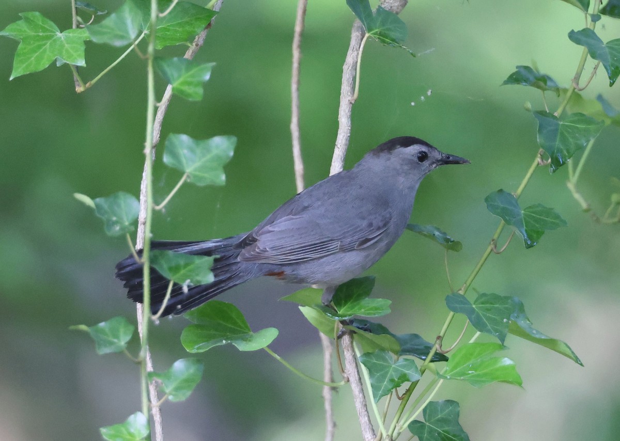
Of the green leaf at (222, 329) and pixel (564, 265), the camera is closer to the green leaf at (222, 329).
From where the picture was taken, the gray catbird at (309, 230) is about 53.7 centimeters away.
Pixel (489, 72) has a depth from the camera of 61.7 centimeters.
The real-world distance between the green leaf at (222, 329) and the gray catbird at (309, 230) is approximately 13.1 centimeters.
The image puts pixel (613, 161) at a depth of 62.1 centimeters.
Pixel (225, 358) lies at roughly 67.4 centimeters from the camera.
